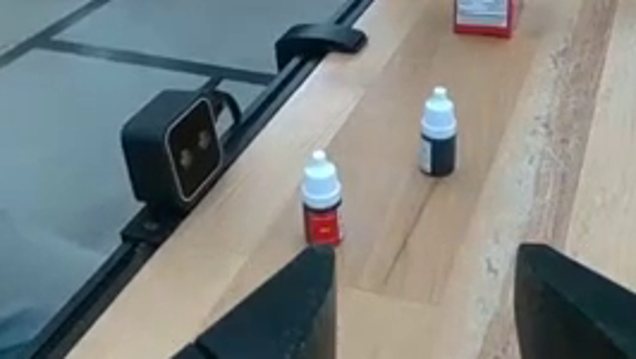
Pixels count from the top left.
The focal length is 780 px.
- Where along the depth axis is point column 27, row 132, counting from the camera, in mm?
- 2092 millimetres
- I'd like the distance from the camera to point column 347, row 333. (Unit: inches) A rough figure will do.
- 13 inches
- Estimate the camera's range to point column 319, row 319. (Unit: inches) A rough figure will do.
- 3 inches
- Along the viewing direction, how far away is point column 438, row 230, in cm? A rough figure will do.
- 38 centimetres
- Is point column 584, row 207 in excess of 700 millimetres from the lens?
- nope
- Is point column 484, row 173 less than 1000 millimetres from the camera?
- yep
